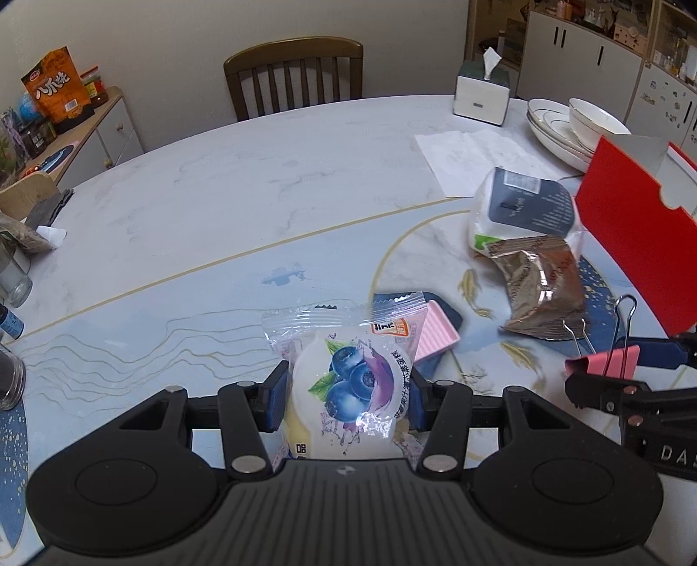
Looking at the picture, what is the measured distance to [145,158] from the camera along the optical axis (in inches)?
16.84

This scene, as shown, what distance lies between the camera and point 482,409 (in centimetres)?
9.2

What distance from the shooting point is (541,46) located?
153.3cm

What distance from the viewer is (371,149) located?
1.275 feet

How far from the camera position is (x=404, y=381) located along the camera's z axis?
121 mm

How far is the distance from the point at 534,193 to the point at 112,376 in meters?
0.39

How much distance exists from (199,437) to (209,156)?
0.37m

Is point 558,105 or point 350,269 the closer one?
point 350,269

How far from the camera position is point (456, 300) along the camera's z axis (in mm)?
251

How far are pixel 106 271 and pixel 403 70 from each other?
1.21 m

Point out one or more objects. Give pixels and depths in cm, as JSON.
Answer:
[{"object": "paper napkin", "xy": [471, 157], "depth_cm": 36.9}, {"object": "wooden chair", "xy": [296, 50], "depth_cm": 83.3}, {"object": "round marble table", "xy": [218, 196], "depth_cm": 34.5}, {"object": "blueberry snack packet", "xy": [349, 383], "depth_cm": 12.0}]

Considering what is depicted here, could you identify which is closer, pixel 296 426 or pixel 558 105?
pixel 296 426

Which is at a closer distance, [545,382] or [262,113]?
[545,382]

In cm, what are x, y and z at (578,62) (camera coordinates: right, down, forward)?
(154.1, -150.2, 131.8)

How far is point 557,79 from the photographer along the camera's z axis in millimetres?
1563

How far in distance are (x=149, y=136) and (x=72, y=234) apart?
0.81 m

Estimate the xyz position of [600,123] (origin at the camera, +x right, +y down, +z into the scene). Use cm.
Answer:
(40.7, -26.6, 34.7)

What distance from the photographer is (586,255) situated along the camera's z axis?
0.28m
